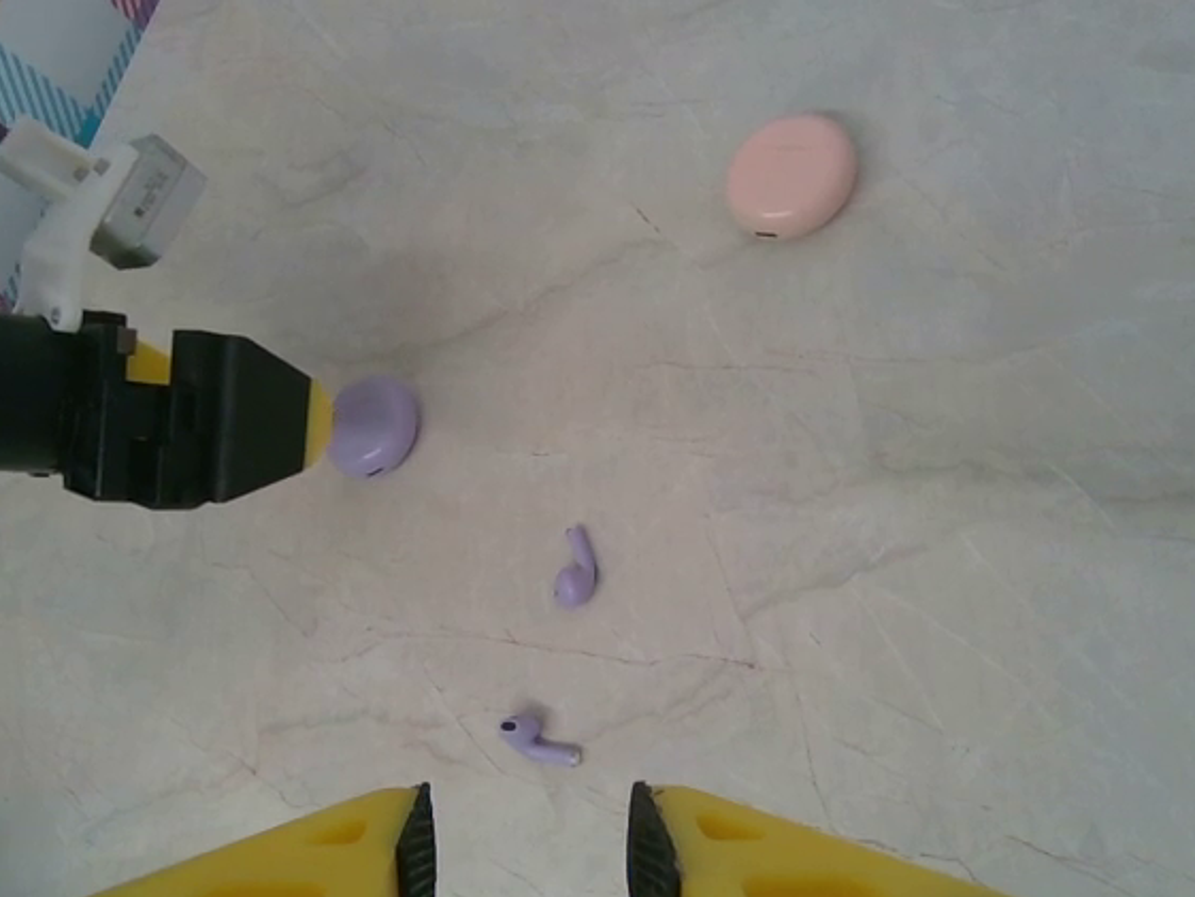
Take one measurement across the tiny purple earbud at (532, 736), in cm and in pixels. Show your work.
Real size ≈ 3.1 cm
Edges: (506, 719), (575, 765)
Apparent size = √((575 − 506)² + (765 − 719)²) = 83 px
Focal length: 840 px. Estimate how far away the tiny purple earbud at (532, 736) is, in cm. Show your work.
Depth = focal length × real size / apparent size = 840 × 3.1 / 83 = 31.4 cm
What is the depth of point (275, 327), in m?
0.47
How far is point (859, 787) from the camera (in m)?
0.26
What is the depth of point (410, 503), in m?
0.39
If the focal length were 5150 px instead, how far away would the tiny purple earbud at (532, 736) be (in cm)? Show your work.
Depth = focal length × real size / apparent size = 5150 × 3.1 / 83 = 192.3 cm
